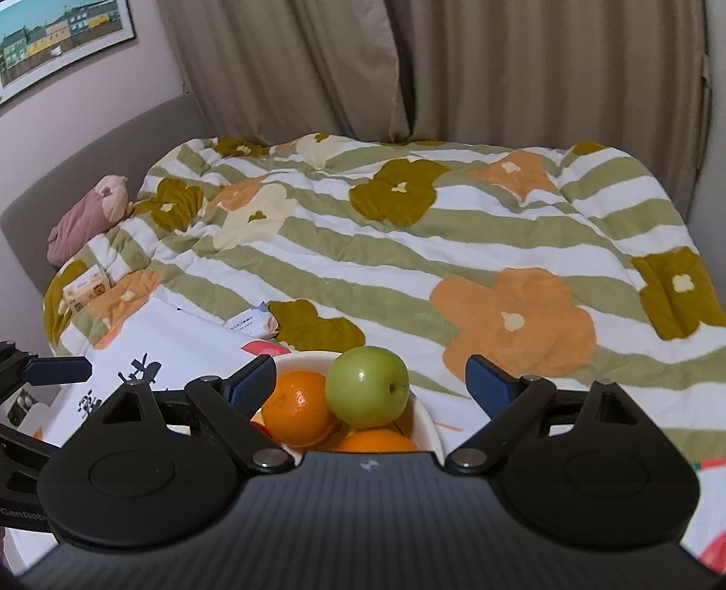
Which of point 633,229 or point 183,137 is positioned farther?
point 183,137

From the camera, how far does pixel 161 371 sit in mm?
320

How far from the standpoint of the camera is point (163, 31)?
111.0cm

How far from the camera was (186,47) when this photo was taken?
1175 mm

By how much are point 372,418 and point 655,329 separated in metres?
0.525

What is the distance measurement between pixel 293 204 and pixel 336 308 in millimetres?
405

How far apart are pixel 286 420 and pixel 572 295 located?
19.32 inches

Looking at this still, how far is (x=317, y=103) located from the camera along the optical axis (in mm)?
1158

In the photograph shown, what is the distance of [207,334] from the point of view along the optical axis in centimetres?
36.2

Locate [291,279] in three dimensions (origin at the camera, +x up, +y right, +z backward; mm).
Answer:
(-1, -162, -710)

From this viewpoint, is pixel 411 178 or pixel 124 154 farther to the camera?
pixel 124 154

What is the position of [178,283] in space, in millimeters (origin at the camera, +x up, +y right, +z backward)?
(-12, -495, -790)

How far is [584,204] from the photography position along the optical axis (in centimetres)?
69.6

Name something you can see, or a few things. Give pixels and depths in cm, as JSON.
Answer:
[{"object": "green apple", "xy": [368, 387], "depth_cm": 19.6}, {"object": "tissue pack", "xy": [252, 322], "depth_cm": 59.7}, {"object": "small carton", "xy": [84, 286], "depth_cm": 72.2}, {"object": "pink plush toy", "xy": [91, 213], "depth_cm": 83.9}]

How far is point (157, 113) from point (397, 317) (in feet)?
4.693

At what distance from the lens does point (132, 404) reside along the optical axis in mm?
73

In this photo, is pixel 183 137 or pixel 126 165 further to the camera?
pixel 183 137

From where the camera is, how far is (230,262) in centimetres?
79.1
